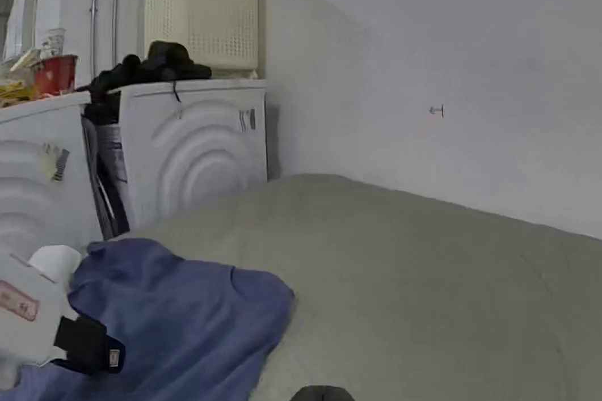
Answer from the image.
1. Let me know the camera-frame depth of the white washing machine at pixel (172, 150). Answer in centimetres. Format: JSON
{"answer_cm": 80.7}
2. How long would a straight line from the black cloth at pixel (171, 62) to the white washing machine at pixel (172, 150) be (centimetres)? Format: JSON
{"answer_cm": 25.1}
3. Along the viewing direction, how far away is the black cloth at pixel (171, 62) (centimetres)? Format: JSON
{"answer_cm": 73.1}
